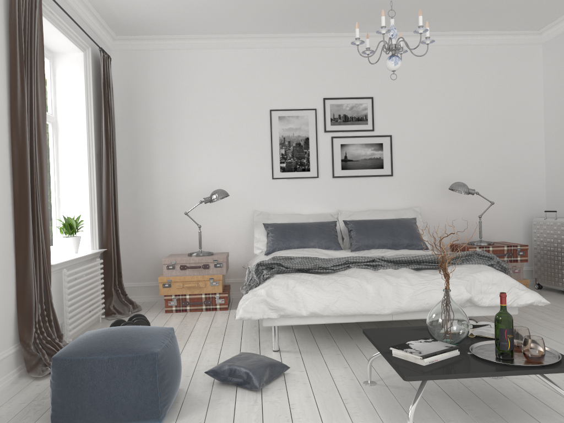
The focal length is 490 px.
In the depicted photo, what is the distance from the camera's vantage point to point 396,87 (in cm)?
579

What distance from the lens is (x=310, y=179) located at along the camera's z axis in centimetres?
574

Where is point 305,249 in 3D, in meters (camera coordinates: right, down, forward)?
(0.24, 0.39, 5.00)

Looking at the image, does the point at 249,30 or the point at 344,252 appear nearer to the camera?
the point at 344,252

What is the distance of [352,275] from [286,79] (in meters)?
2.92

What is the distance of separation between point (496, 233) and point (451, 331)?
3.90 meters

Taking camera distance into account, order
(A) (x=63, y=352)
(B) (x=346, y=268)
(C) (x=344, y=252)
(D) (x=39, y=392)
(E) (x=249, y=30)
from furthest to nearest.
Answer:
(E) (x=249, y=30)
(C) (x=344, y=252)
(B) (x=346, y=268)
(D) (x=39, y=392)
(A) (x=63, y=352)

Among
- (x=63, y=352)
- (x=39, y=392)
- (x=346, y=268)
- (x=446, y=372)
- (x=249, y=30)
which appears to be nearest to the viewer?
(x=446, y=372)

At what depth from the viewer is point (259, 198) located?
5.71 m

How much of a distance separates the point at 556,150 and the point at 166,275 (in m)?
4.62

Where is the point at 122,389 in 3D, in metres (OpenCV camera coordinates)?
(-0.75, 0.84, 2.31)

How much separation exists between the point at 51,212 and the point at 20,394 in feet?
7.20

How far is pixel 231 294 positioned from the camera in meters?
5.68

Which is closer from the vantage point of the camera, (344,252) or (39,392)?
(39,392)

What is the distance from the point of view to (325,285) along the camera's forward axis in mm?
3484

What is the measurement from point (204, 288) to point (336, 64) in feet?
9.84

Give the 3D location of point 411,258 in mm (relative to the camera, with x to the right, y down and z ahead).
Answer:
(1040, 378, 3917)

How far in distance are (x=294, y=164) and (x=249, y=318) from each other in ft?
9.09

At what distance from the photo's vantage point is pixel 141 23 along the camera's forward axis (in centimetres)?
517

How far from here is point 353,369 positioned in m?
3.11

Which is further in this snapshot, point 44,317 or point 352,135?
point 352,135

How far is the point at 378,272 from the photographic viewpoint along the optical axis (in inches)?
147

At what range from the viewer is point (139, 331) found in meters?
2.60
